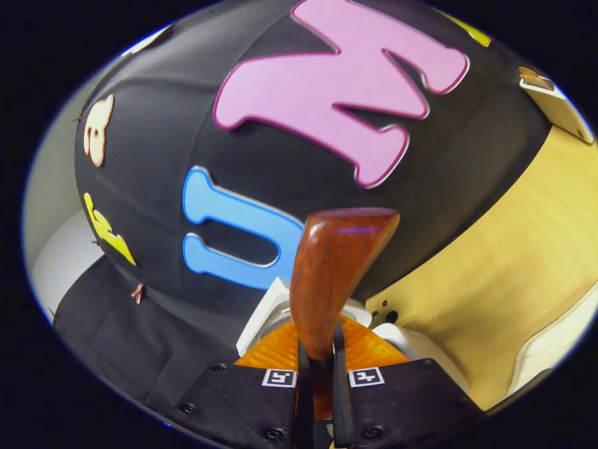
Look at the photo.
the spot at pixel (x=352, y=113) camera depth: 23.8 cm.
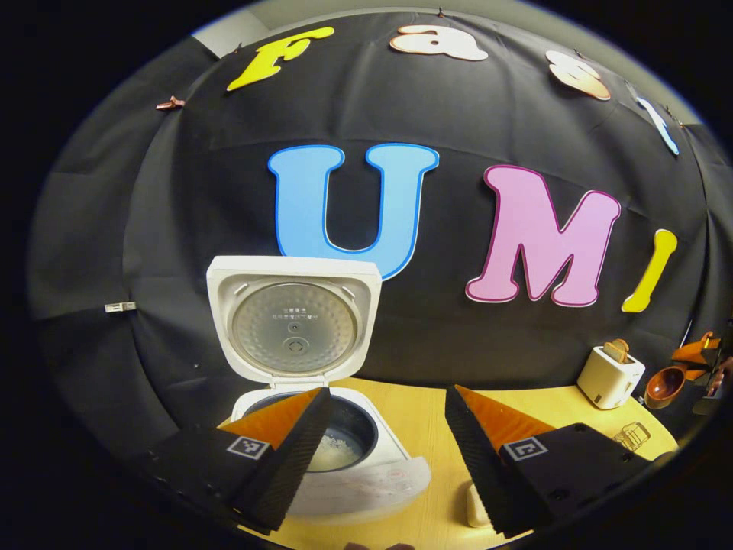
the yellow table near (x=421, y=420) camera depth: 48.4 cm.
